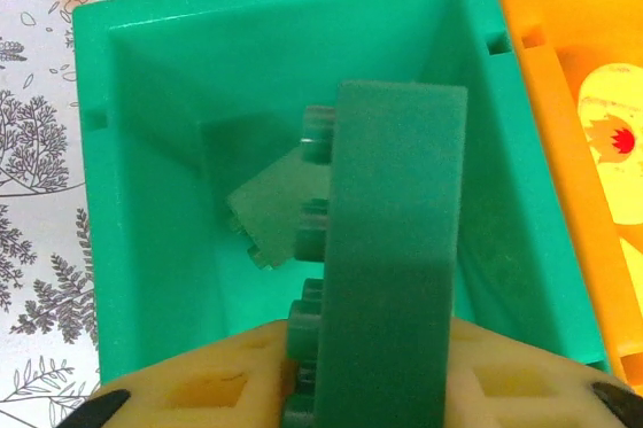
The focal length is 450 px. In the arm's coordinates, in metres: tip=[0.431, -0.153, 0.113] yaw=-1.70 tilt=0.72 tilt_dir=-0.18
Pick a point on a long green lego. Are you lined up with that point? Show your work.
Long green lego: pixel (368, 329)
Spot straight below the gripper: (359, 338)
Gap right in the picture ≈ 0.000 m
Gap up in the picture ≈ 0.004 m
Picture right, in the arm's axes = (cos(yaw), sin(yaw)) = (cos(-1.70), sin(-1.70)) = (-0.129, -0.992)
Picture up, in the arm's axes = (-sin(yaw), cos(yaw)) = (0.992, -0.129)
Move = gap right × picture right + gap up × picture up = 0.000 × (-0.129, -0.992) + 0.004 × (0.992, -0.129) = (0.004, -0.001) m
Target = tip + move = (0.431, -0.153) + (0.004, -0.001) = (0.435, -0.154) m
Length of the move = √(0.004² + (-0.001)²) = 0.004 m
Lined up (within 0.02 m)? 0.004 < 0.02, so yes
